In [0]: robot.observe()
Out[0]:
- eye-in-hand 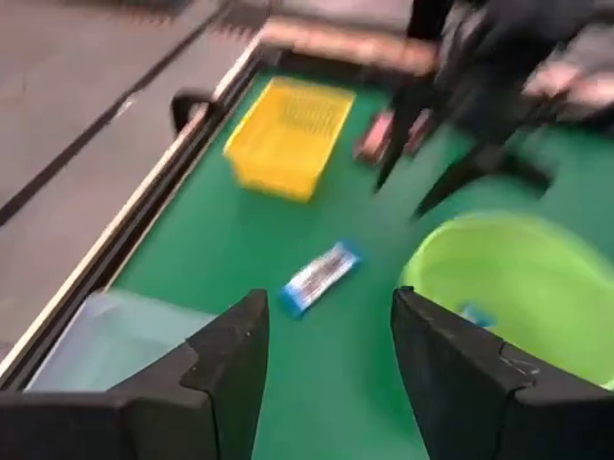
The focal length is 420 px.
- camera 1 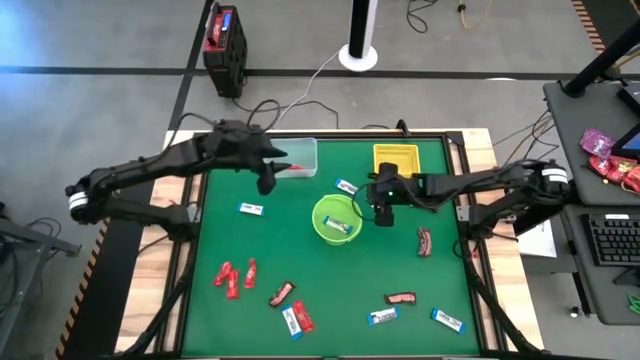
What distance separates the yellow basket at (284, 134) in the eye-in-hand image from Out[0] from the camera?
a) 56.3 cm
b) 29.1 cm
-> a
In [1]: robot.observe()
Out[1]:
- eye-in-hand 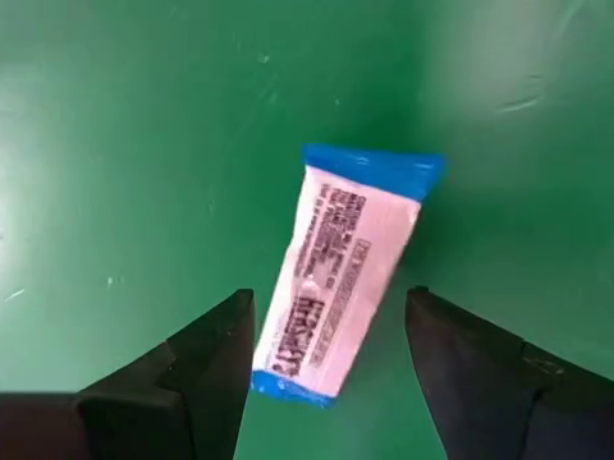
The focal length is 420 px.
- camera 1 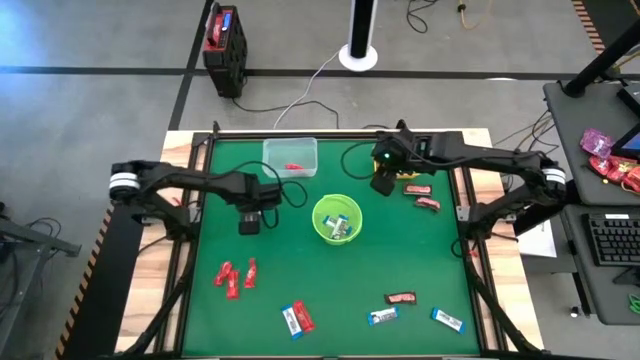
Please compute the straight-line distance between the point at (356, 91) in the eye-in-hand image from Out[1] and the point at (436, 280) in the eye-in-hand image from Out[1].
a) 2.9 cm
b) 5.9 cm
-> b
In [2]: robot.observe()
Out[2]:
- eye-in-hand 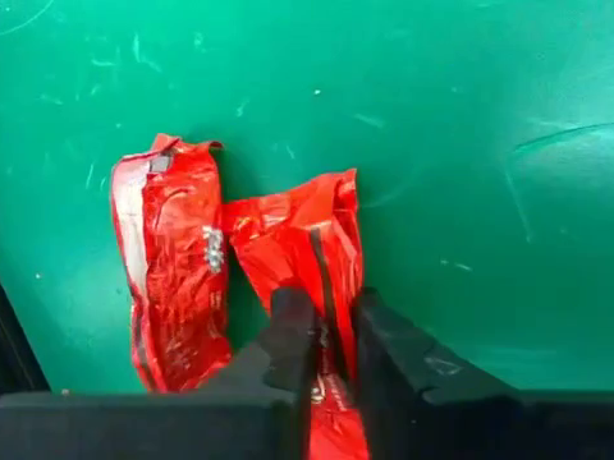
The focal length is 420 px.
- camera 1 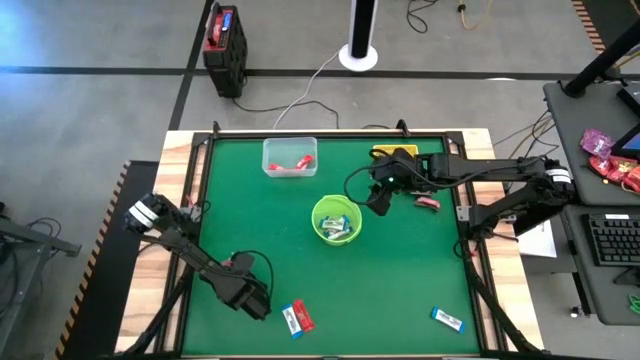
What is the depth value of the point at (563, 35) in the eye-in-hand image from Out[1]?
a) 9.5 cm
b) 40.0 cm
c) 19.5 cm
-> a
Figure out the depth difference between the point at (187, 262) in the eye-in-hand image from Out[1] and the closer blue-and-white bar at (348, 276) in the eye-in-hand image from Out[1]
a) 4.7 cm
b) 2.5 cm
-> b
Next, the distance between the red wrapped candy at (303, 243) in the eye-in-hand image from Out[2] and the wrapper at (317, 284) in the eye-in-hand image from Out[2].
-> 1.0 cm
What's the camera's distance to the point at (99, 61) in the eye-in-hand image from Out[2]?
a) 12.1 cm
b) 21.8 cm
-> a
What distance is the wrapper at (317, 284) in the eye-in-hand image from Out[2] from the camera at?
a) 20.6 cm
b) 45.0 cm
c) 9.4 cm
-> c
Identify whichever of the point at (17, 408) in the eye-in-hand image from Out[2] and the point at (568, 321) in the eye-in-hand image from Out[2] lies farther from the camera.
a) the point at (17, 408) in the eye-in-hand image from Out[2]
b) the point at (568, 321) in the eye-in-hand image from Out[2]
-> b
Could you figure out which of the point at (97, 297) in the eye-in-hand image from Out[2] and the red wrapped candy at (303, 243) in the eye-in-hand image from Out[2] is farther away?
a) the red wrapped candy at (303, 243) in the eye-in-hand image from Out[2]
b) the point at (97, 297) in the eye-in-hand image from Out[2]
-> b
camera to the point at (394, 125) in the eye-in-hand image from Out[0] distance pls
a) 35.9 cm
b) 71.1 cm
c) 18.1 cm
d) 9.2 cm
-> a
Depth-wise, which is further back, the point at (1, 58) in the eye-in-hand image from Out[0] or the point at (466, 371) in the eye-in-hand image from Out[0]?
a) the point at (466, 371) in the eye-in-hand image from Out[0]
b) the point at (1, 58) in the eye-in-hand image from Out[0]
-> b
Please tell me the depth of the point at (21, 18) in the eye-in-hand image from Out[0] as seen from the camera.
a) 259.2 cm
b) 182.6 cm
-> a
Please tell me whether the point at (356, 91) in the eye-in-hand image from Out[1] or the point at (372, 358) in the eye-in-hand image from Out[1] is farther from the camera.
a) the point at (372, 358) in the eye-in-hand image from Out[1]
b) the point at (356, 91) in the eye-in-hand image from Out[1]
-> a
